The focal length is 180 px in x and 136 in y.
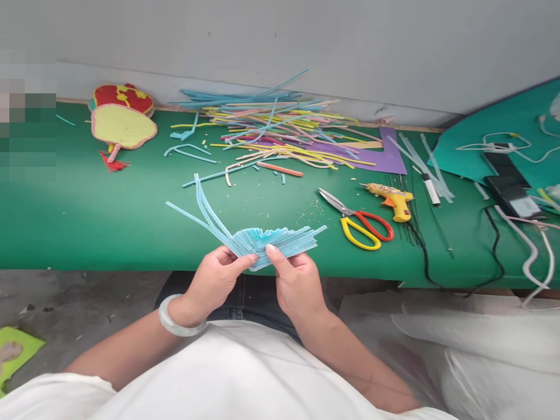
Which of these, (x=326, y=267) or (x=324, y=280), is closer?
(x=326, y=267)

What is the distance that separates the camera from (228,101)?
1.585 feet

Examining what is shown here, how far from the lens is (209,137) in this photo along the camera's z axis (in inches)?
18.67

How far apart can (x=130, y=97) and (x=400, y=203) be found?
0.763 metres

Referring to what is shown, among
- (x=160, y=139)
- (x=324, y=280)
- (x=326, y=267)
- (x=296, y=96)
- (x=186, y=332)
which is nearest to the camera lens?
(x=186, y=332)

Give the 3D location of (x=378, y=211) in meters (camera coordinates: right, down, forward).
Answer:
(0.222, 0.007, 0.493)

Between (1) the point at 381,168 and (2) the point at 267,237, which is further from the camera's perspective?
(1) the point at 381,168

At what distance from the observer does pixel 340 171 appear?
531mm

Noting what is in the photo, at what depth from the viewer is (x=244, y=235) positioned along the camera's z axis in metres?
0.255

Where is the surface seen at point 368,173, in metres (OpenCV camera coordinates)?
(0.224, -0.126, 0.552)

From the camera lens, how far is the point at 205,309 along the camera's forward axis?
0.209 m

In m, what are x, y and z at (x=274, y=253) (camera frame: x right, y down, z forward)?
(-0.010, 0.078, 0.248)

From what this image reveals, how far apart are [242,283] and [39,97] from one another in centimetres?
85.4

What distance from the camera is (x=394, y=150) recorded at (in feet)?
2.064

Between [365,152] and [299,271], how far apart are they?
1.704 ft

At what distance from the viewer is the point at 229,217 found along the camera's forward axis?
0.376 metres

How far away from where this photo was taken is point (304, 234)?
0.875ft

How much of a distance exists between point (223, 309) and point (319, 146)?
0.598 meters

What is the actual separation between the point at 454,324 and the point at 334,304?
1.696 feet

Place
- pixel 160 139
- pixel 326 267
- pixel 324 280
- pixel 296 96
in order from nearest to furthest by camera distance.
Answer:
pixel 326 267 → pixel 160 139 → pixel 296 96 → pixel 324 280

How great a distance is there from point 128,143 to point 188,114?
22.6 cm

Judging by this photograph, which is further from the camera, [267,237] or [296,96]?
[296,96]

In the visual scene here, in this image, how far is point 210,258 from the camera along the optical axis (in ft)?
0.782
